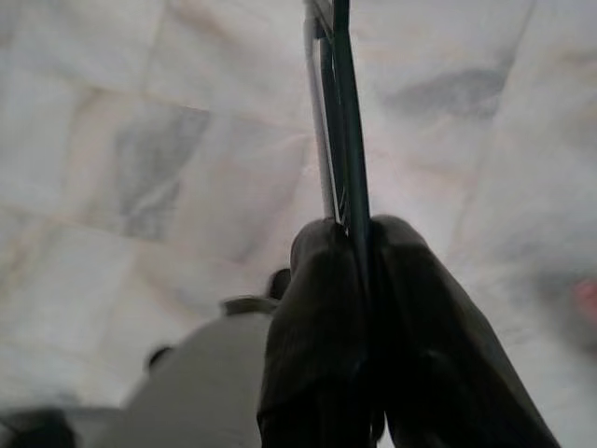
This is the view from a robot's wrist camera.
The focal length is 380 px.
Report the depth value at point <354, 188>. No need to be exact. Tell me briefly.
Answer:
8 centimeters or so.
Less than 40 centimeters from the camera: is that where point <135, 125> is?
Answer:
Nope.
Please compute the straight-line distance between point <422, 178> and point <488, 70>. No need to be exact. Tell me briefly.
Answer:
Approximately 21 centimeters.
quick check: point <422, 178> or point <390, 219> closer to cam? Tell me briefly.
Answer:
The closer one is point <390, 219>.
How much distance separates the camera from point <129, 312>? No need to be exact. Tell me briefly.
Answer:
Depth: 68 centimeters.
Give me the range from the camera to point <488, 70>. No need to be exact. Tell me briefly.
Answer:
Roughly 63 centimeters.
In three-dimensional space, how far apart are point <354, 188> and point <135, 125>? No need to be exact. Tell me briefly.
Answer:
They're about 70 centimeters apart.
